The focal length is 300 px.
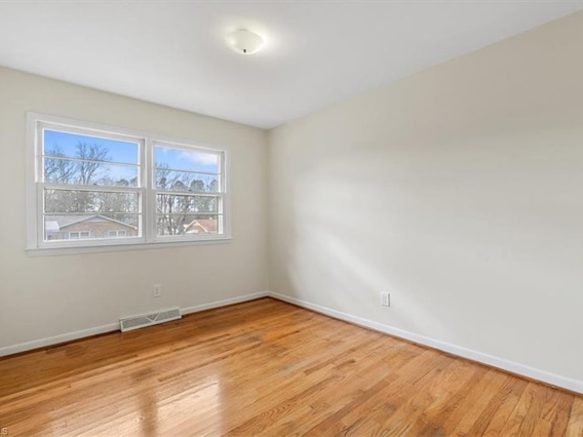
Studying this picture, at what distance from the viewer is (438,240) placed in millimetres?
2611

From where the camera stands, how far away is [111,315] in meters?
3.10

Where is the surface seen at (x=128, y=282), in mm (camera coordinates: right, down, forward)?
(-1753, 691, 3225)

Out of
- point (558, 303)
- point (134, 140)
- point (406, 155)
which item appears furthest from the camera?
point (134, 140)

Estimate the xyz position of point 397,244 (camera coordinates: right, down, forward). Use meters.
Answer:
(1.03, 0.25, 2.90)

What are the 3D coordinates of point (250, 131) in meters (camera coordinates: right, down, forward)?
(-0.59, -1.26, 4.34)

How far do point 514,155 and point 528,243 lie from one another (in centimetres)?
65

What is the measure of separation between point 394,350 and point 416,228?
1.11 m

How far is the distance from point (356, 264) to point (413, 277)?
2.15ft

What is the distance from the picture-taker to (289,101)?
11.1 ft

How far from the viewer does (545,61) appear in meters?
2.06

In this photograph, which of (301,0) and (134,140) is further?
(134,140)

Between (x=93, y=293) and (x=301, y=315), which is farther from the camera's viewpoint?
(x=301, y=315)

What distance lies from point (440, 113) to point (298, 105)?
5.21 feet

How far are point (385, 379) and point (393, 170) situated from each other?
1839 mm

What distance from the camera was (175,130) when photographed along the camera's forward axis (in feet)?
11.8

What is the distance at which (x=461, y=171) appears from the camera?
247 centimetres

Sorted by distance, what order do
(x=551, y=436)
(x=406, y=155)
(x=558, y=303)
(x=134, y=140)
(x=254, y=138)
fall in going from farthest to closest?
(x=254, y=138) → (x=134, y=140) → (x=406, y=155) → (x=558, y=303) → (x=551, y=436)

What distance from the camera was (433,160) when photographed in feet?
8.67

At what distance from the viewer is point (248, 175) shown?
432 cm

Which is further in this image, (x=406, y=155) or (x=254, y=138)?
(x=254, y=138)

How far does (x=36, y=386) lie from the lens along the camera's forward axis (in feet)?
6.87

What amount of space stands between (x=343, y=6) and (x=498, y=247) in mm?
2044
